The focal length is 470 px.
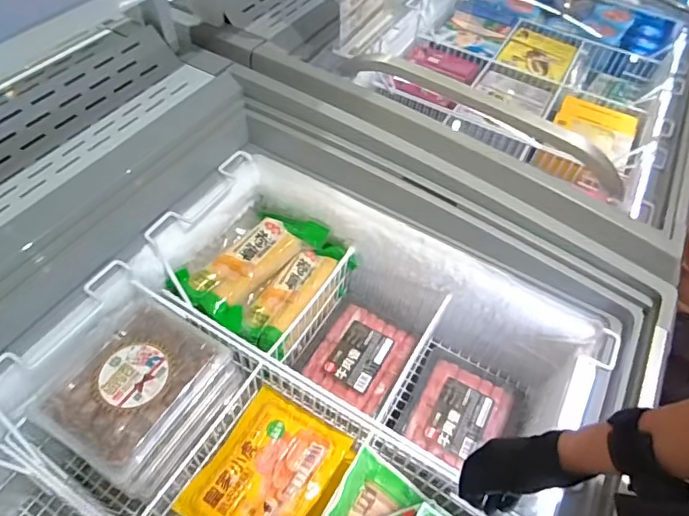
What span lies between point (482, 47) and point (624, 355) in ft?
3.12

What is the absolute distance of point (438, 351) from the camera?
90.6 centimetres

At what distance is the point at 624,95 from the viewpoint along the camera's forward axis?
4.234 feet

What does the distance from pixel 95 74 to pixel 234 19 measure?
0.30m

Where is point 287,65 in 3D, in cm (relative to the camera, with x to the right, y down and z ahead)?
(-9.9, -33.2, 81.5)

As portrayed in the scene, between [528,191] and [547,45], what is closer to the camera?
[528,191]

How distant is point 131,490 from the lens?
2.019 feet

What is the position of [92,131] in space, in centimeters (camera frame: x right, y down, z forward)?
(-36.6, -18.3, 68.4)

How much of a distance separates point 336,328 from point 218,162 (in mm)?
367

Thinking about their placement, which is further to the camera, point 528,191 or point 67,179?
point 528,191

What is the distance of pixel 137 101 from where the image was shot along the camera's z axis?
0.73 meters

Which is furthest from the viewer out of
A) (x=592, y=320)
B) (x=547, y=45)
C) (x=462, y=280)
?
(x=547, y=45)

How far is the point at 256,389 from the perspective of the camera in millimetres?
764

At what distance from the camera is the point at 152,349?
0.67 metres

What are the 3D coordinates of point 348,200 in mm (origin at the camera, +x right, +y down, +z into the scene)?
(7, -97, 791)

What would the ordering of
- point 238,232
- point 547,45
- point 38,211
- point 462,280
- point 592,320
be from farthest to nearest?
1. point 547,45
2. point 238,232
3. point 462,280
4. point 592,320
5. point 38,211

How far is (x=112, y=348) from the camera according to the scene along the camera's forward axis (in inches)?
26.52

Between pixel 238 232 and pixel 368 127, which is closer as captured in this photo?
pixel 368 127

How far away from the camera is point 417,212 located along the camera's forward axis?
2.439 feet

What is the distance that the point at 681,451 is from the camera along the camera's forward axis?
0.36m

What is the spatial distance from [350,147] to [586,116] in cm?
70.0

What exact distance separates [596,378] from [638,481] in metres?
0.23

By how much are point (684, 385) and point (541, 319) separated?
0.79 meters
